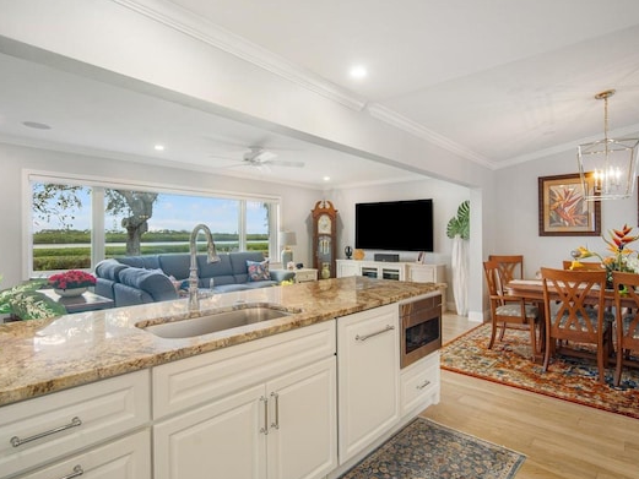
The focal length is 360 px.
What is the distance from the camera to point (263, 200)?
6987 millimetres

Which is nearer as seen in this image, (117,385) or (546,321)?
(117,385)

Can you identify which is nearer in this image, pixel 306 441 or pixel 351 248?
pixel 306 441

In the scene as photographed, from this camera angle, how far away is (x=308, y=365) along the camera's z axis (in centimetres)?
171

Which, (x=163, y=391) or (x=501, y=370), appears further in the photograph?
(x=501, y=370)

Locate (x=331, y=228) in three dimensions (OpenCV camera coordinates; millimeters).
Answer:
(257, -233, 7568)

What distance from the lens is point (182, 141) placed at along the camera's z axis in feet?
14.4

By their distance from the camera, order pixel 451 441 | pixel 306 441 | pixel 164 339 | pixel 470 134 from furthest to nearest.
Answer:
pixel 470 134 > pixel 451 441 > pixel 306 441 > pixel 164 339

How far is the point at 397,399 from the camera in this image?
2.32 m

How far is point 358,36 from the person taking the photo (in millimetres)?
2097

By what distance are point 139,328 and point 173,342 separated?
0.29m

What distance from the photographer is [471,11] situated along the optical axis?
1927mm

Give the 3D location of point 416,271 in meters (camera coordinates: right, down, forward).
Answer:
(1.68, 0.55, 6.28)

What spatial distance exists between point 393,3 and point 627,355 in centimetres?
410

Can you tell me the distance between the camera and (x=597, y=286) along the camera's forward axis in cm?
353

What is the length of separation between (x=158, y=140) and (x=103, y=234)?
1.78 m

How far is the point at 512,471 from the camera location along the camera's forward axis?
2.05m

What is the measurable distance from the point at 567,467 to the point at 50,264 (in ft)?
18.4

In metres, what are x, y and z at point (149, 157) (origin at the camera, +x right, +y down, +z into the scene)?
(-2.48, -1.20, 5.28)

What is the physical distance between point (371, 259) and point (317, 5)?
580 cm

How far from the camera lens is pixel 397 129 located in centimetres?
354

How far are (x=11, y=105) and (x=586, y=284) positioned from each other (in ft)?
17.5

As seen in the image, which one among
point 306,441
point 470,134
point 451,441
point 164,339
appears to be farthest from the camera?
point 470,134
